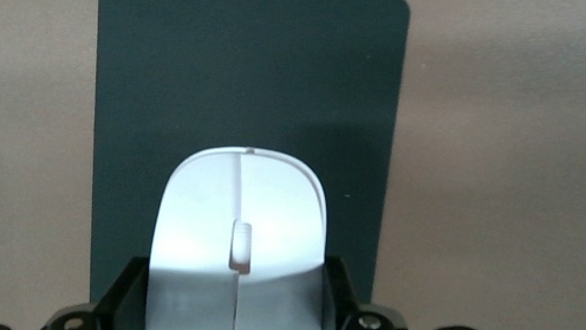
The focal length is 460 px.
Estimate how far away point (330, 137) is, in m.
0.241
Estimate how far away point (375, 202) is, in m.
0.244
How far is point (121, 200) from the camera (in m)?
0.260
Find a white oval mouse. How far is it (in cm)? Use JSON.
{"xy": [234, 289], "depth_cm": 14.8}
